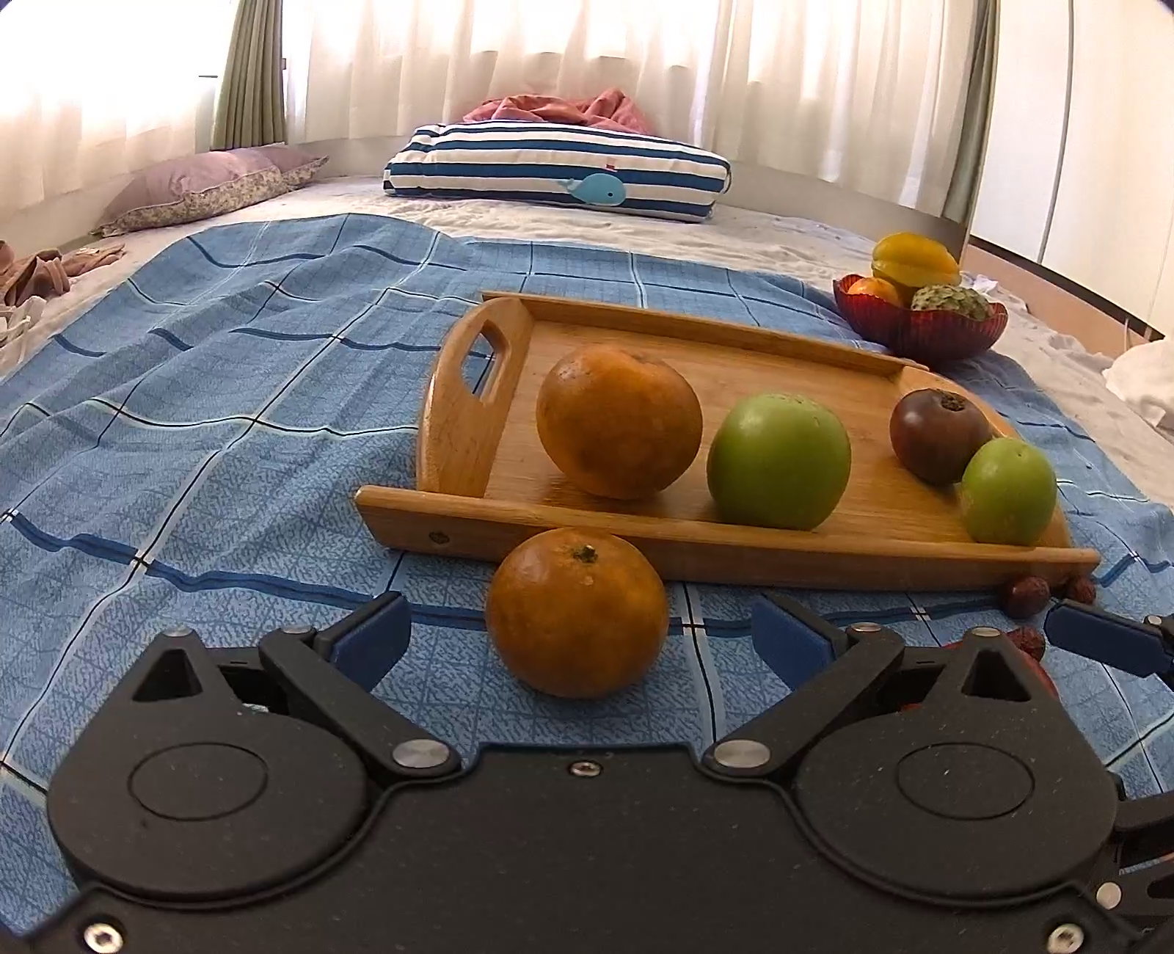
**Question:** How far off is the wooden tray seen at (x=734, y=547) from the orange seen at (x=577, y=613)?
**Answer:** Around 0.076 m, point to point.

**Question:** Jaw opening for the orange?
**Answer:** It measures about 0.053 m.

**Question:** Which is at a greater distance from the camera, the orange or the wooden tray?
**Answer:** The wooden tray sits farther back.

